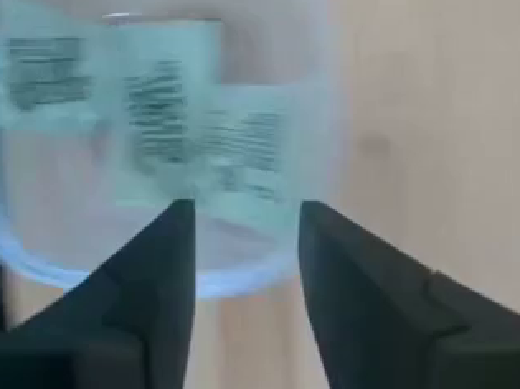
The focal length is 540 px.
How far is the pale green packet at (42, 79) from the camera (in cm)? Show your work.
Physical size ≈ 3.1 cm
Edge pixels: (42, 4), (42, 131)
Size in pixels = 131 − 4 = 127 px
Distance from the camera = focal length × physical size / size in pixels = 540 × 3.1 / 127 = 13.2 cm
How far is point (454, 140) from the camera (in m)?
0.160
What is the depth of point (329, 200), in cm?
16.4
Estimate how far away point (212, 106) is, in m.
0.144
